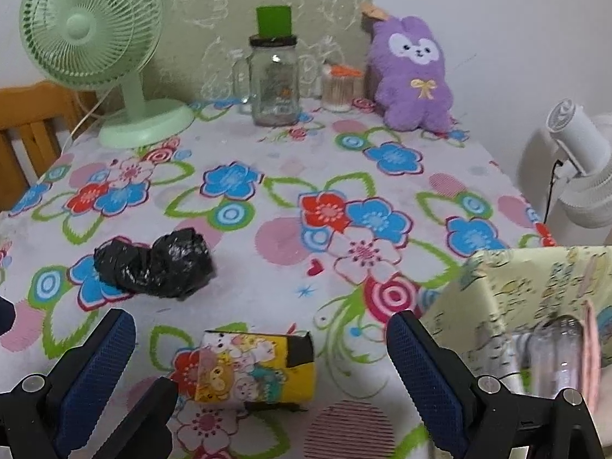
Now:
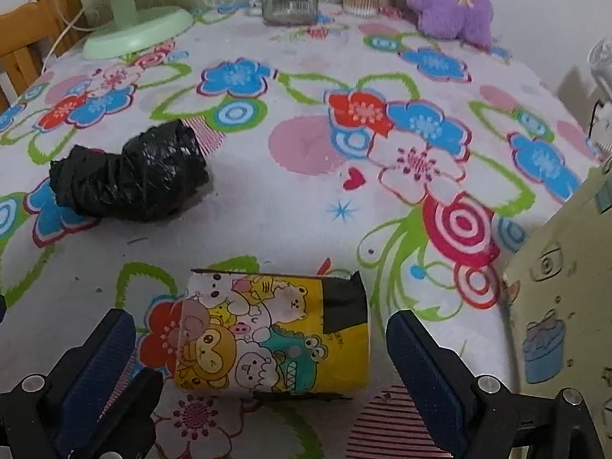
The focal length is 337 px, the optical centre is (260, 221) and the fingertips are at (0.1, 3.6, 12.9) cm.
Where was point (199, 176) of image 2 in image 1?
[207, 268]
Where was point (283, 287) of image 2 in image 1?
[262, 341]
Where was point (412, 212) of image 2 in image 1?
[356, 290]
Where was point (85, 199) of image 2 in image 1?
[124, 280]
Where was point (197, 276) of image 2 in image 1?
[208, 334]
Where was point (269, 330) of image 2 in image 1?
[254, 366]
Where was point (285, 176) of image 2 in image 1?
[266, 266]
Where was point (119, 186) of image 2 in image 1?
[150, 272]
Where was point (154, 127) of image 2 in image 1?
[175, 231]
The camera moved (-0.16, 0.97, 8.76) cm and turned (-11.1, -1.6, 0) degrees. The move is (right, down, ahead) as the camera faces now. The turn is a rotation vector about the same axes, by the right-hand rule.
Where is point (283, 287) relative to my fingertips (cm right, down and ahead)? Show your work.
In image 1: (262, 341)
Lens distortion: too large to triangulate
Depth ≈ 13.1 cm
Right of the camera = (x - centre x) · depth / focal length = (283 - 260) · 13.1 / 337 = 0.9 cm
Down from the camera = (y - centre y) · depth / focal length = (287 - 221) · 13.1 / 337 = 2.6 cm
Offset = (right, down, depth) - fingertips = (0.9, 2.6, 13.1) - (0.1, 3.6, 12.9) = (0.8, -1.0, 0.2) cm
Would the fingertips close on that exact spot? yes
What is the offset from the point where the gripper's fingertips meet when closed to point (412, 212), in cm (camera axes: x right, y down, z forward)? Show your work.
In image 1: (356, 290)
Lens distortion: too large to triangulate
Depth ≈ 17.9 cm
Right of the camera ≈ 8.8 cm
Down from the camera ≈ -0.5 cm
Offset = (right, down, depth) - fingertips = (8.8, -0.5, 17.9) - (0.1, 3.6, 12.9) = (8.7, -4.1, 5.0) cm
Would the fingertips close on that exact spot? no
